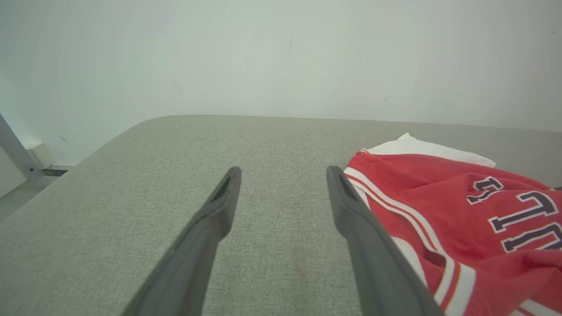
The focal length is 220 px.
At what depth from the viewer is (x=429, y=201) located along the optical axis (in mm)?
212

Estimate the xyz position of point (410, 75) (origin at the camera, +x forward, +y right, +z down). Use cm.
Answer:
(54.7, 33.9, -23.9)

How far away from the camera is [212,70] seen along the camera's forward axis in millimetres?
567

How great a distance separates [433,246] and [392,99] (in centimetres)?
51.1

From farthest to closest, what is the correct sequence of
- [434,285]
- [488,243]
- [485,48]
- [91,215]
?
[485,48] → [91,215] → [488,243] → [434,285]

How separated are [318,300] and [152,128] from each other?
16.43 inches

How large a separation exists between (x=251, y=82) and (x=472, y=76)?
582mm

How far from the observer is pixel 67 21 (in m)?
0.522

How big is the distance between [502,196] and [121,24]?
79.8 centimetres

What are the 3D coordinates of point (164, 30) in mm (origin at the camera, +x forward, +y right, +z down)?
(523, -290, -343)

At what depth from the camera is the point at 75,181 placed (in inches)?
11.13

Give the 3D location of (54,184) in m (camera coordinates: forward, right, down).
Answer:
(0.288, -0.319, 0.024)

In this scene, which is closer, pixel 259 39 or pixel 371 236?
pixel 371 236

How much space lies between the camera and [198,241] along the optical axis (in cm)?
7.0

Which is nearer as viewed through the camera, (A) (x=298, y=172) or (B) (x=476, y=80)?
(A) (x=298, y=172)

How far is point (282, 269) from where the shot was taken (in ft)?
0.591

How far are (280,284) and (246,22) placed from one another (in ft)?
1.837

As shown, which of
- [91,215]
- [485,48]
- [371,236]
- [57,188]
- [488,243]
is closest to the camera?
[371,236]

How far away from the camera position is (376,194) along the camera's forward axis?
229mm

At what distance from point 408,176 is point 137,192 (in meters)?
0.315

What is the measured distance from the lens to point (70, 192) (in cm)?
26.3

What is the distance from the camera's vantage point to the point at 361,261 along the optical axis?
0.071 meters

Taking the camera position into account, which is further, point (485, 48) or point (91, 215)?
point (485, 48)
